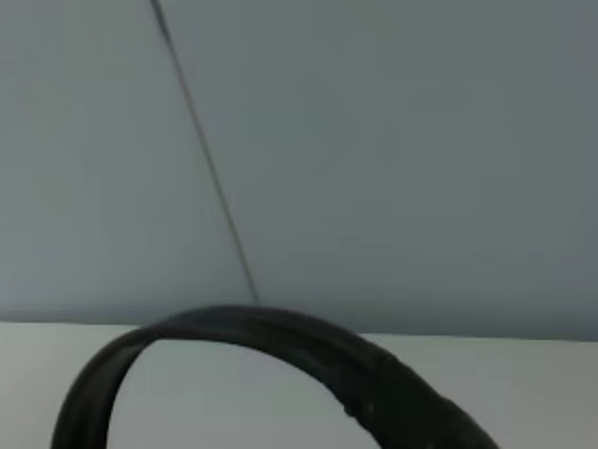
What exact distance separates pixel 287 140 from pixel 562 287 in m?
0.154

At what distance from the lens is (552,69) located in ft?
1.747

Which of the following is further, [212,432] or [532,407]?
[212,432]

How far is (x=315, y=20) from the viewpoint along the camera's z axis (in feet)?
1.958

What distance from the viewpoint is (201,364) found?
662 millimetres

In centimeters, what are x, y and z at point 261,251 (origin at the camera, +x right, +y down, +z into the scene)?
(-2.0, 1.4, 67.9)

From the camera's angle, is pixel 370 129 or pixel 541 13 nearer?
pixel 541 13

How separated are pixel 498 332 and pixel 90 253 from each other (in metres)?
0.271

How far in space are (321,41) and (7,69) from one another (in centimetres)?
22.9

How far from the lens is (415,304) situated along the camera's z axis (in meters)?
0.630

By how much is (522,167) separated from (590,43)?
0.068 m

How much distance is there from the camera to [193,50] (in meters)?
0.650

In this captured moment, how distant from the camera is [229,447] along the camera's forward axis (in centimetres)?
56.1

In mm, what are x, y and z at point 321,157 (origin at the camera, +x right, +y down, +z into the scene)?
(11, -33, 629)

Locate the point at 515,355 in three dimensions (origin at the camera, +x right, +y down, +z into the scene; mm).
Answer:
(94, 57, 568)

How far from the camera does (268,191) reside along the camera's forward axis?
0.659 meters

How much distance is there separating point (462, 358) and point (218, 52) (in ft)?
0.634

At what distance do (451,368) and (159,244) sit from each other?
8.56 inches

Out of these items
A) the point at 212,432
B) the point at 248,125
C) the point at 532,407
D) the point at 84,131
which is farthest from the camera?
the point at 84,131

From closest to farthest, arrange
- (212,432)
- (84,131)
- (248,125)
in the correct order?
(212,432) < (248,125) < (84,131)

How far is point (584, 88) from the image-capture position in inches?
20.79

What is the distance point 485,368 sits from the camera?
56.4 cm
